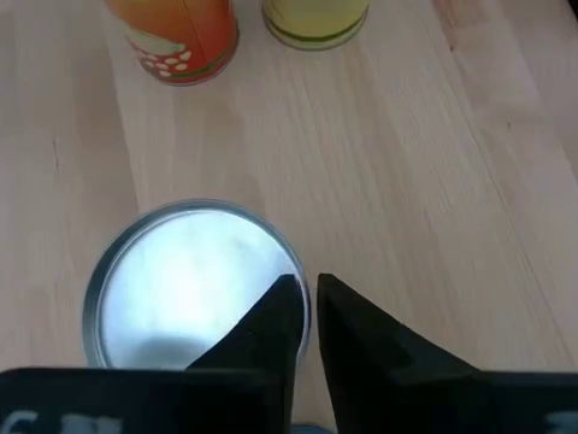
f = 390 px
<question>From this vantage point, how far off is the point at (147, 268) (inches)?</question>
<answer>Close to 4.4 inches.</answer>
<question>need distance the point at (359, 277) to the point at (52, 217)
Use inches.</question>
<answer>Roughly 8.5 inches.</answer>
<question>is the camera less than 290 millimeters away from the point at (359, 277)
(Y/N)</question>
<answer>Y.</answer>
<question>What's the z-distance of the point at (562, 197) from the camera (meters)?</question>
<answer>The point at (562, 197) sits about 0.261 meters away.</answer>
